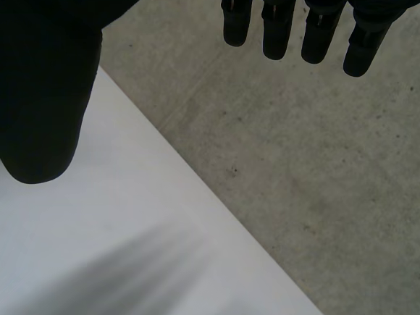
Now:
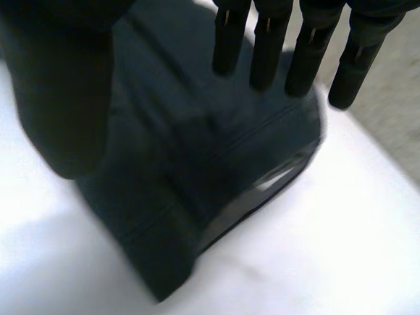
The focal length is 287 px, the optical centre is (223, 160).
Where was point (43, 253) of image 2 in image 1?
out of view
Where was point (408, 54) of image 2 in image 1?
[219, 107]
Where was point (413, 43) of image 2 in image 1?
[222, 98]
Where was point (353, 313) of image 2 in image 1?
out of view
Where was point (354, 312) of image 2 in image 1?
out of view
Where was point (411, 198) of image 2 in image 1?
[226, 227]
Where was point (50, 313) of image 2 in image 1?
out of view
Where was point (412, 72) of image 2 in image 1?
[223, 121]
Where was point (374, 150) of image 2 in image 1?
[199, 187]
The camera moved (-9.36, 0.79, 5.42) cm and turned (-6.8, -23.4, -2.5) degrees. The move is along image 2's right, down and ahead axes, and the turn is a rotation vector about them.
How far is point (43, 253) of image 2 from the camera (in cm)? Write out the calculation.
In image 1: out of view, so can't triangulate
Depth ≈ 17.0 cm
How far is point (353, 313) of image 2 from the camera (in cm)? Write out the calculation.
In image 1: out of view, so can't triangulate
Depth ≈ 24.4 cm
